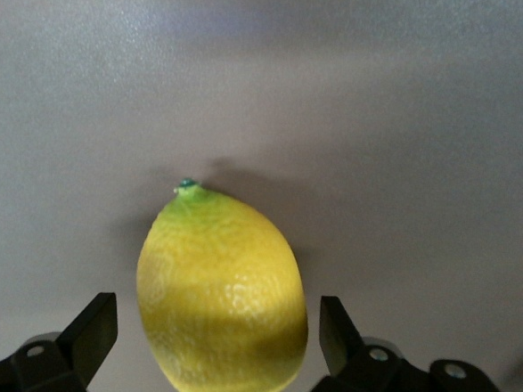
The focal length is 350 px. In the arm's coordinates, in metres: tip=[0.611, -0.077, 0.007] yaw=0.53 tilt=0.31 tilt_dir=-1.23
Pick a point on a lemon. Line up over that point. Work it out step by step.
Lemon: pixel (220, 295)
Spot straight below the gripper: (221, 293)
Offset right in the image ~ 0.008 m
Offset up in the image ~ 0.047 m
Image right, in the arm's axes = (cos(yaw), sin(yaw)) = (cos(0.53), sin(0.53)) = (0.863, 0.506)
Image up, in the arm's axes = (-sin(yaw), cos(yaw)) = (-0.506, 0.863)
Move = offset right * image right + offset up * image up = 0.008 * (0.863, 0.506) + 0.047 * (-0.506, 0.863) = (-0.017, 0.045) m
Goal = tip + move = (0.611, -0.077) + (-0.017, 0.045) = (0.594, -0.032) m
Distance to move = sqrt((-0.017)**2 + 0.045**2) = 0.048 m
Lined up before moving (within 0.02 m)? 0.048 >= 0.02, so no
